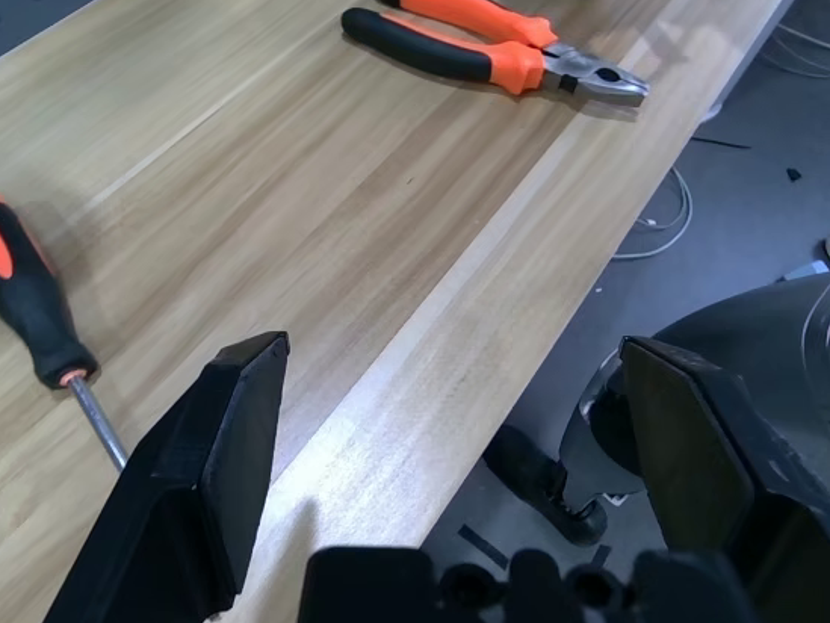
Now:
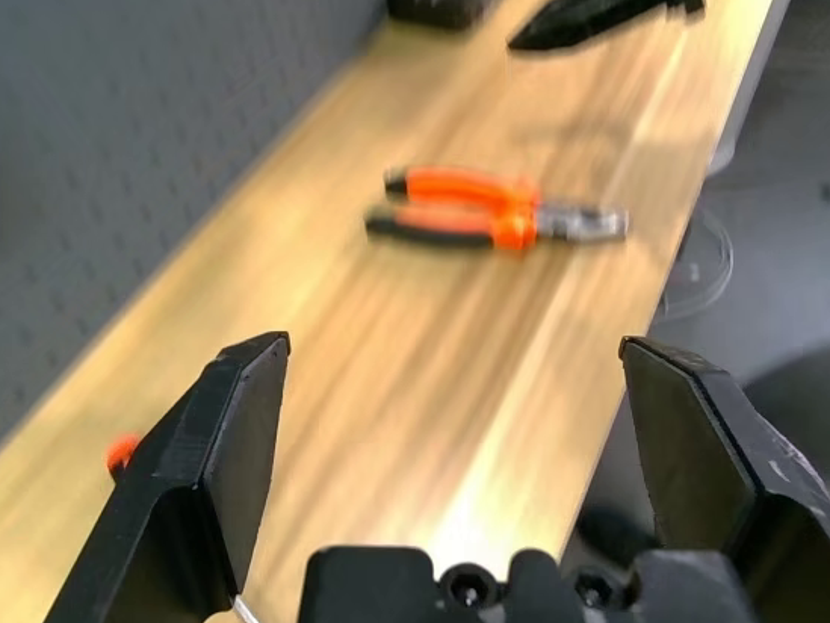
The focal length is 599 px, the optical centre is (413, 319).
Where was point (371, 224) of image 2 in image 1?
[349, 26]
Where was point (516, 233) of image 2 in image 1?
[518, 74]
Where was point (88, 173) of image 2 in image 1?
out of view
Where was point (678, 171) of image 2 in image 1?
[708, 57]
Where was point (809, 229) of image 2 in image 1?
[767, 206]
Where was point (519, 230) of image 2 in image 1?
[522, 72]
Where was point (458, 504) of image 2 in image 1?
[388, 353]
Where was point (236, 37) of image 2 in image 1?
out of view
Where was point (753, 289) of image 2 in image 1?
[701, 251]
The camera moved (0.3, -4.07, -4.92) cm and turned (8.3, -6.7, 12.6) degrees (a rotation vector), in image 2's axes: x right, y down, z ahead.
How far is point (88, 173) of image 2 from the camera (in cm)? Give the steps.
In image 1: out of view, so can't triangulate
Estimated depth ≈ 31.1 cm
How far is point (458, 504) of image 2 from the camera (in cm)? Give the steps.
In image 1: (388, 353)
Lens distortion: small
Corrected for the turn = (388, 353) rotated by (-8.3, 6.7, -12.6) degrees = (476, 438)
Disparity in y = 438 − 504 = -66 px
Pixels from centre = 438 − 319 = 119 px
Depth = (focal length × move down − pixels from centre × move ahead) ÷ disparity = (599 × (-4.07) − 119 × (-4.92)) ÷ (-66) = (-2437.93 − (-585.48)) ÷ (-66) = -1852.45 ÷ (-66) = 28.1 cm
